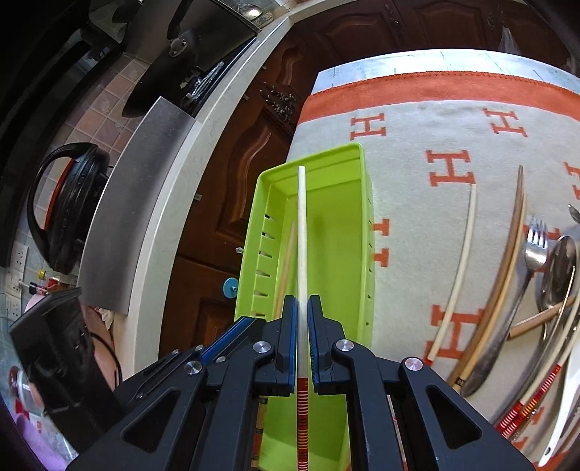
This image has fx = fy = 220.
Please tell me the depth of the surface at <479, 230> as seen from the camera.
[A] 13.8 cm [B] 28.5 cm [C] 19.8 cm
[A]
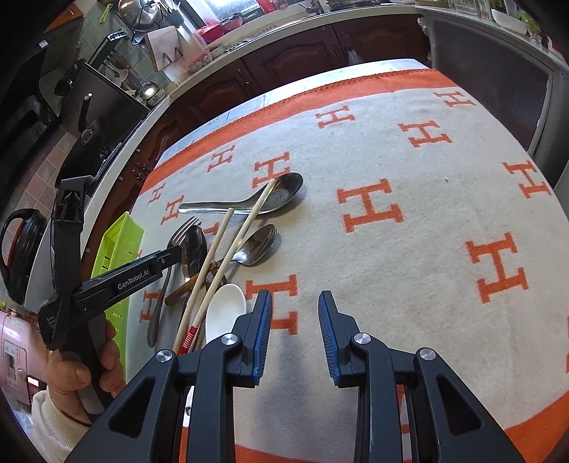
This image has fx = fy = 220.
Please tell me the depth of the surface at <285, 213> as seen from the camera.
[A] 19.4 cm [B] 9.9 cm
[A]
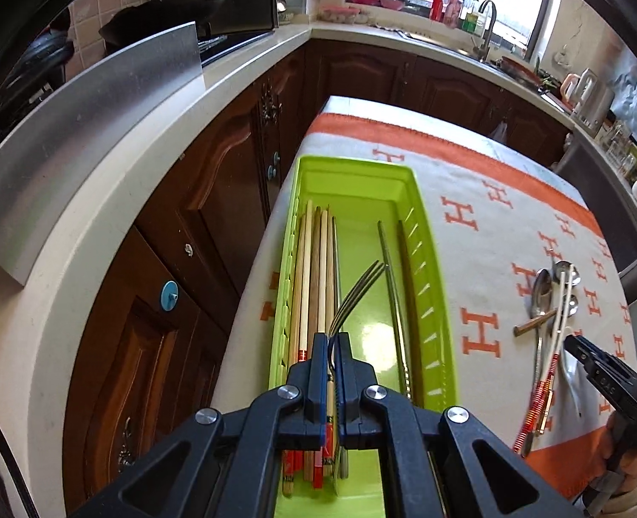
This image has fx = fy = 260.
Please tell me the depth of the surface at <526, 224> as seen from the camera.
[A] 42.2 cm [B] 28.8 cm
[B]
